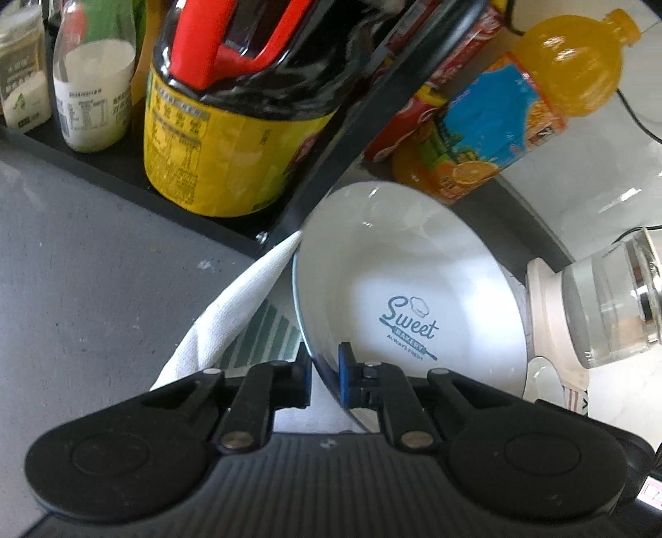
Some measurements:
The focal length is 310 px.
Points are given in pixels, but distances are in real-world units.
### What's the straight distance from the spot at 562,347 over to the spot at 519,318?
0.165 meters

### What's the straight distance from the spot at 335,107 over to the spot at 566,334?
0.353 meters

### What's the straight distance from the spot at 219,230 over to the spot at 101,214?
0.080 meters

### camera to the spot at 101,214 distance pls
0.149 meters

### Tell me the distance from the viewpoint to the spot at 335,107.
0.115 meters

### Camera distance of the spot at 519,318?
0.206 meters

